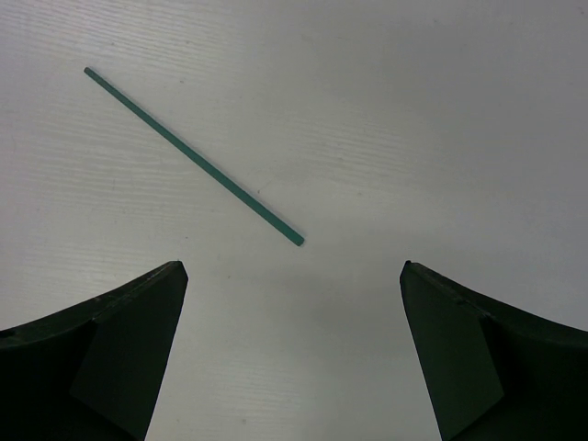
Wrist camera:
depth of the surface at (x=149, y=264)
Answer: 26.8 cm
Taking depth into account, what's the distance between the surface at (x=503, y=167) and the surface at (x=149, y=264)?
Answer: 28.1 cm
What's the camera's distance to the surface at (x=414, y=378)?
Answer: 31.2 cm
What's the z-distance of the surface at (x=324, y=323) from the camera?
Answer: 29.2 cm
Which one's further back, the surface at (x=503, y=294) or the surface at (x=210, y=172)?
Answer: The surface at (x=503, y=294)
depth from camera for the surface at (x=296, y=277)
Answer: 28.2 cm
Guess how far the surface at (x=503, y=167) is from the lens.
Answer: 28.0 cm
